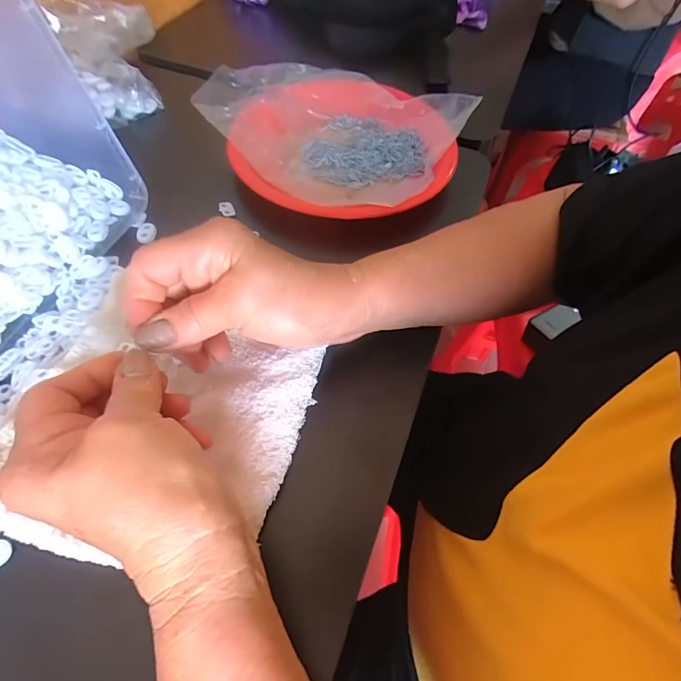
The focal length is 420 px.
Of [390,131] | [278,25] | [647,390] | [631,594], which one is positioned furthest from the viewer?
[278,25]

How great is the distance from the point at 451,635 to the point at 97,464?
0.225 m

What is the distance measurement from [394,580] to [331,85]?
23.21 inches

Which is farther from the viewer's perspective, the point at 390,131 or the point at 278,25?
the point at 278,25

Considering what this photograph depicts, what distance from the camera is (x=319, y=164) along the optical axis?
43.9cm

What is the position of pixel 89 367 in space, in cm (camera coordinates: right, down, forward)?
(-12.7, 1.4, 21.6)

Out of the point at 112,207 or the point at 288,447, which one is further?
the point at 112,207

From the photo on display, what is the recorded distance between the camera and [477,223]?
319 mm

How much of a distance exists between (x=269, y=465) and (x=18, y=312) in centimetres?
22.5

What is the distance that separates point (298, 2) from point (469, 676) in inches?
31.57

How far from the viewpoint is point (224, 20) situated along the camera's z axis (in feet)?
2.156

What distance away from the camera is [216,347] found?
262 mm

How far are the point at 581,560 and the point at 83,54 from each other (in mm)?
613

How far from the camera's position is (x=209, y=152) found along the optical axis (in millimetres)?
524

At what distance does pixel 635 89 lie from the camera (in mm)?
977

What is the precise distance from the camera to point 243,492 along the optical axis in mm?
244

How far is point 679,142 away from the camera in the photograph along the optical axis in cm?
134.9

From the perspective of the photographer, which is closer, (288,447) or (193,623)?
(193,623)

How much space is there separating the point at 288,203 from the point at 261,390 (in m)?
0.190

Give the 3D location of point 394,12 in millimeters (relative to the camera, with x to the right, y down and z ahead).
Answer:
(78, -468, 599)

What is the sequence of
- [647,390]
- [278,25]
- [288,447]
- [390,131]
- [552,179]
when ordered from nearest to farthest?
[647,390] < [288,447] < [390,131] < [278,25] < [552,179]

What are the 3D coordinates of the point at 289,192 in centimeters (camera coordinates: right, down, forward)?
(-4.9, -14.6, 41.5)

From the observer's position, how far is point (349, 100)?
1.641 ft
